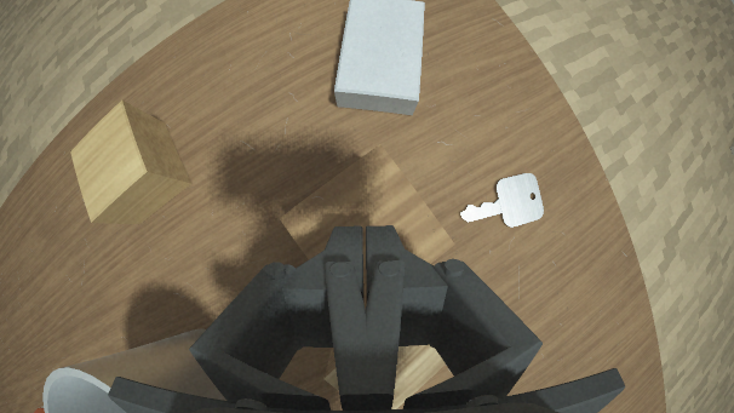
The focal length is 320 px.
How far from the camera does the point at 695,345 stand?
1.061 m

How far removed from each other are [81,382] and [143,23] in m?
1.707

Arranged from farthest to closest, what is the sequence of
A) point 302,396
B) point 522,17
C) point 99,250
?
point 522,17 > point 99,250 > point 302,396

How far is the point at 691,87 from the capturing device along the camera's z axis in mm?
1157

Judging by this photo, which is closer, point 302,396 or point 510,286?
point 302,396

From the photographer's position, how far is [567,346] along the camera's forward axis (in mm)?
161

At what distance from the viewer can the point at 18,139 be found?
1079 mm

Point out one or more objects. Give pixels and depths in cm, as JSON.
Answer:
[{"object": "cube", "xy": [367, 205], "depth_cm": 11.8}, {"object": "cup", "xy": [136, 365], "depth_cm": 8.6}, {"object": "key", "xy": [511, 202], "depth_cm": 16.3}, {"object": "block", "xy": [380, 55], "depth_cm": 14.7}]

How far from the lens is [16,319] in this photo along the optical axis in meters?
0.154

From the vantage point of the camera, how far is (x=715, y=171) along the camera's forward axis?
1128 millimetres

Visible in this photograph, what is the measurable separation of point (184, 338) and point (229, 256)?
0.167 ft

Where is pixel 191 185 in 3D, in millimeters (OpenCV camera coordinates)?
(-99, -12, 164)

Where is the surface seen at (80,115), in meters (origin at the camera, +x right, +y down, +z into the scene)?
(-0.211, -0.067, 0.166)

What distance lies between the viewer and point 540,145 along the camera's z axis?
0.169 meters

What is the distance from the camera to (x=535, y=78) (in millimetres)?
172

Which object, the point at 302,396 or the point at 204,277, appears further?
the point at 204,277

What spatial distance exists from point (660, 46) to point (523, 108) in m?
2.094

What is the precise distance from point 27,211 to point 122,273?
0.432ft
